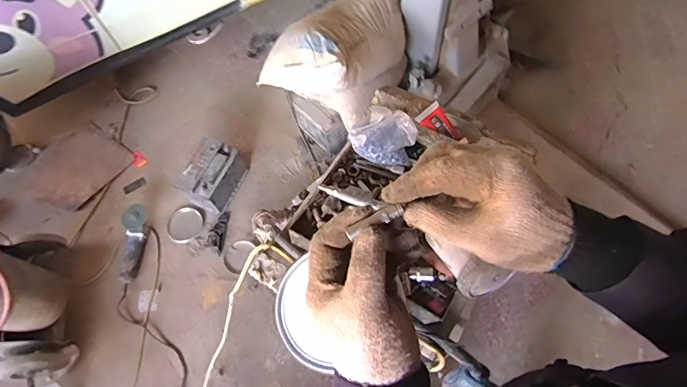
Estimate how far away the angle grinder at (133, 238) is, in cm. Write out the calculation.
Endpoints: (135, 204), (132, 281)
True span ≈ 30.5 cm
Apparent span = √((135 − 132)² + (281 − 204)²) = 77 px
Focal length ≈ 430 px
Depth = focal length × true span / apparent span = 430 × 30.5 / 77 = 170.3 cm
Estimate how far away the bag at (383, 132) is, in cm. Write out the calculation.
Endpoints: (348, 135), (418, 135)
True span ≈ 13.1 cm
Apparent span = 418 − 348 = 70 px
Depth = focal length × true span / apparent span = 430 × 13.1 / 70 = 80.5 cm
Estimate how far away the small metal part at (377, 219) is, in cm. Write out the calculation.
Endpoints: (345, 234), (403, 206)
True span ≈ 5.2 cm
Apparent span = √((403 − 345)² + (234 − 206)²) = 64 px
Depth = focal length × true span / apparent span = 430 × 5.2 / 64 = 34.9 cm
